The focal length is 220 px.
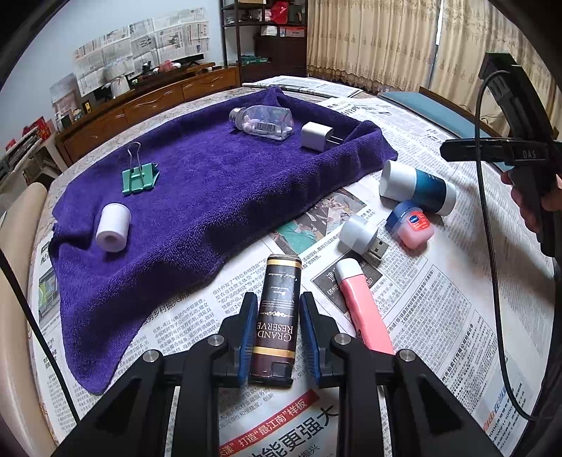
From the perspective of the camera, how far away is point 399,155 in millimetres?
240

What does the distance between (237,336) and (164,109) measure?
2.125 m

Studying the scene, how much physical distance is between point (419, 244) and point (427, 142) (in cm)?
25.8

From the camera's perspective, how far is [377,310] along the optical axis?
11.5 centimetres

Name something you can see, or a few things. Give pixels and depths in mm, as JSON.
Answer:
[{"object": "pink tube", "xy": [363, 309], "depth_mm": 114}, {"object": "small blue-lidded pink jar", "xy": [410, 225], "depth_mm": 143}, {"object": "purple terry towel", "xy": [211, 197], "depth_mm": 181}, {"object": "green binder clip", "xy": [139, 174], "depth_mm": 186}, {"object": "dark brown rectangular lighter", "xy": [278, 318], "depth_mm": 114}, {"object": "newspaper-covered table", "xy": [438, 316], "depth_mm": 117}]

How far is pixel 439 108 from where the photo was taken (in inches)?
28.66

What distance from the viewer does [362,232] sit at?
0.136 m

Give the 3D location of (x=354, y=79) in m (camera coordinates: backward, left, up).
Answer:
(-1.853, -0.892, 1.921)

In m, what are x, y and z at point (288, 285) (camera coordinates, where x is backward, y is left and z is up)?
(-0.126, -0.007, -0.024)

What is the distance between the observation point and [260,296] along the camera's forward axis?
133 millimetres

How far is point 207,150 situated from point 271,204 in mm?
145

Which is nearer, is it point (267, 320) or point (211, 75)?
point (267, 320)

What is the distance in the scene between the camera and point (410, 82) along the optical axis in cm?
136.8

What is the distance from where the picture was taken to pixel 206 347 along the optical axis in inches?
2.86

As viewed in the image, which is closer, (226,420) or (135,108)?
(226,420)

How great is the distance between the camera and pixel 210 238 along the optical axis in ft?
0.411

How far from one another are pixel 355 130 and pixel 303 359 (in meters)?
0.234

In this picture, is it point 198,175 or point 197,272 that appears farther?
point 198,175
